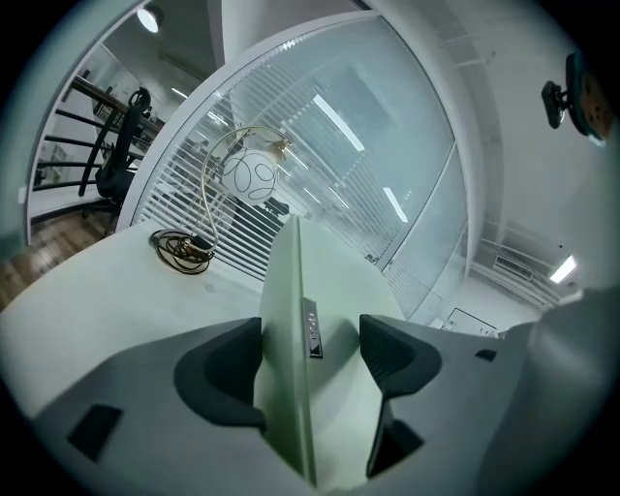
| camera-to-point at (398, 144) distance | 0.541 meters |
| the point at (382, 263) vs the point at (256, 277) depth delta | 0.267 meters |
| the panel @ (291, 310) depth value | 0.074 meters |
